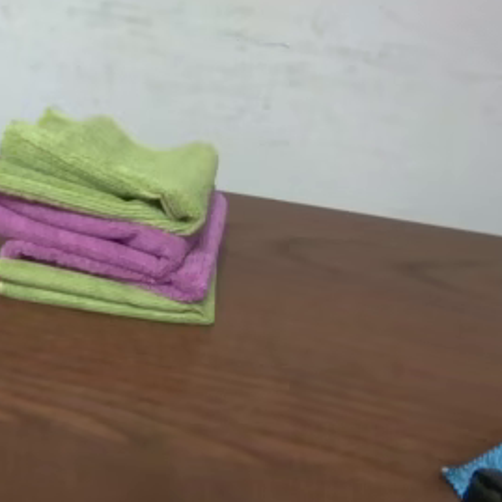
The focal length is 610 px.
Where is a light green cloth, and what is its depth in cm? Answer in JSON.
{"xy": [71, 167], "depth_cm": 38.9}
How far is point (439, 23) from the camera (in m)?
0.56
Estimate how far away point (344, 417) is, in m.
0.36
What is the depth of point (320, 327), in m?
0.44
